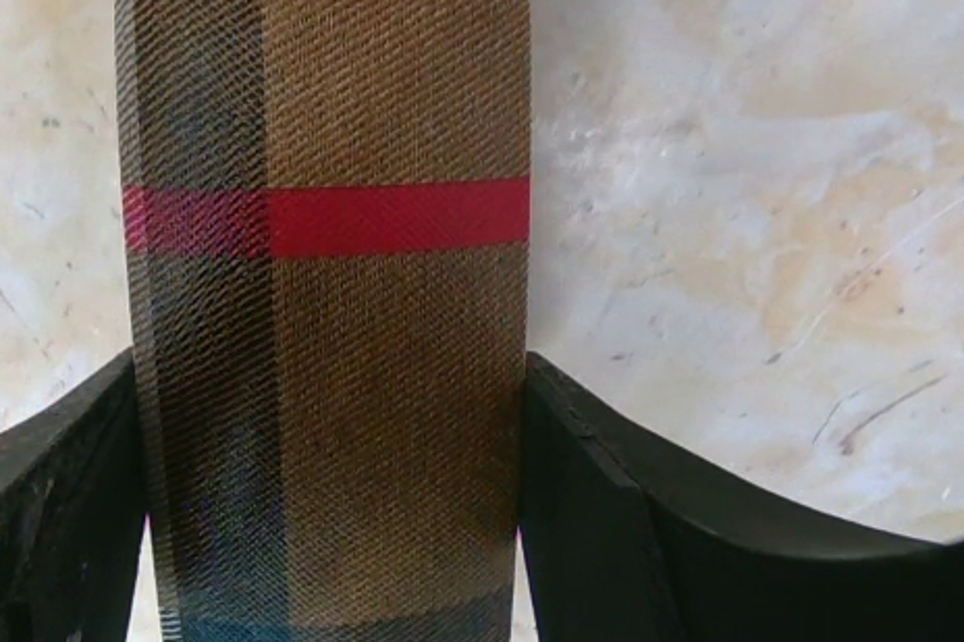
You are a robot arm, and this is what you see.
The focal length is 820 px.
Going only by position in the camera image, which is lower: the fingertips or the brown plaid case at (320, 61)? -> The fingertips.
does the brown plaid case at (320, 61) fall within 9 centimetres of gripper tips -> Yes.
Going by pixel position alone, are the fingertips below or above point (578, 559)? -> Above.
